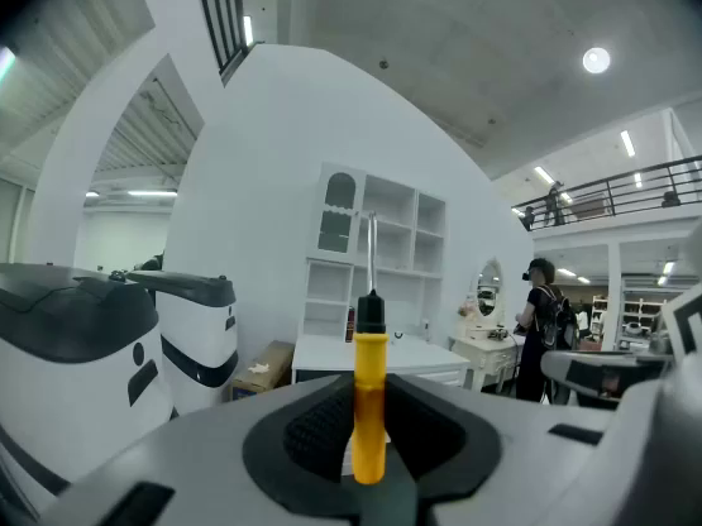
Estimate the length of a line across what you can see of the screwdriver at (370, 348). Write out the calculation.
True size ≈ 1.7 cm
Endpoints: (355, 348), (386, 348)
Size in pixels = 386 − 355 = 31 px
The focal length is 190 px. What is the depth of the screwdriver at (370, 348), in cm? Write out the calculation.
Distance = focal length × true size / size in pixels = 190 × 1.7 / 31 = 10.4 cm
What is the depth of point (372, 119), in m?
1.540
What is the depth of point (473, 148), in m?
4.600
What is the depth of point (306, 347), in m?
1.032
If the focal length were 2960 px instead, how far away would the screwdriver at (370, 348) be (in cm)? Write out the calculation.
Distance = focal length × true size / size in pixels = 2960 × 1.7 / 31 = 162.3 cm
